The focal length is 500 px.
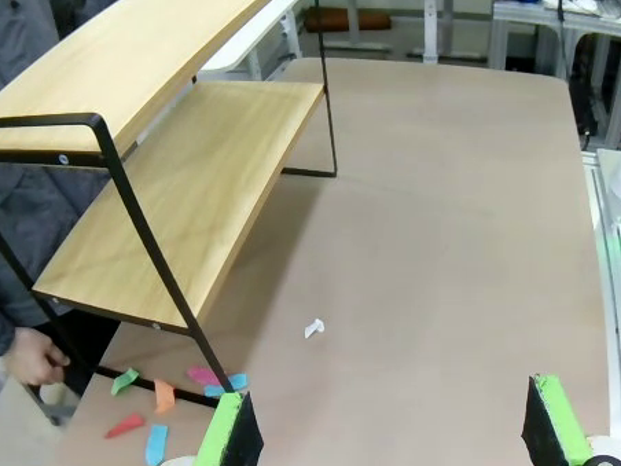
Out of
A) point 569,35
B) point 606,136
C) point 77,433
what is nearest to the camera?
point 77,433

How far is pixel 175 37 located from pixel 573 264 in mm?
538

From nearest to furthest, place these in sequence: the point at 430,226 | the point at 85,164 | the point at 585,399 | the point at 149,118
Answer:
the point at 85,164
the point at 149,118
the point at 585,399
the point at 430,226

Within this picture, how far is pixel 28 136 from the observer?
298 millimetres

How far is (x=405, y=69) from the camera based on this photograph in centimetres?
100.1

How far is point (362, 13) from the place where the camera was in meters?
3.26

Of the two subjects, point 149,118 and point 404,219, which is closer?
point 149,118

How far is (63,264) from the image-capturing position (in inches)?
18.68

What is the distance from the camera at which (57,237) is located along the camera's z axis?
25.27 inches

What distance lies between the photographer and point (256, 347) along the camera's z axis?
569 mm

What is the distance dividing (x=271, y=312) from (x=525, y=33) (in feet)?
9.04

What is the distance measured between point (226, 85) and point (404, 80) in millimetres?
426

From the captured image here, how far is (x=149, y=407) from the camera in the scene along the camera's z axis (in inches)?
20.72

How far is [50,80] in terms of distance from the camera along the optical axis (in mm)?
371

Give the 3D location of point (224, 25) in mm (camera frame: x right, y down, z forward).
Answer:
(-73, -171, 386)

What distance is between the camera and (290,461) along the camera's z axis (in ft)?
1.53

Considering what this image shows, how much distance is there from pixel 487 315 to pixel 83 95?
479mm

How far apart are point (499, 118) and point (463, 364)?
1.669ft

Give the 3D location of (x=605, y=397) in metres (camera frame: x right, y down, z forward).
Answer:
(0.316, 0.178, 0.452)

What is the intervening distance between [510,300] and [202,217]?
369 mm

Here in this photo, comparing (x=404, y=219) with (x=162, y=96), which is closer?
(x=162, y=96)

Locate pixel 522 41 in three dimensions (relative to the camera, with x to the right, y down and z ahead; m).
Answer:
(1.261, -1.171, 2.677)
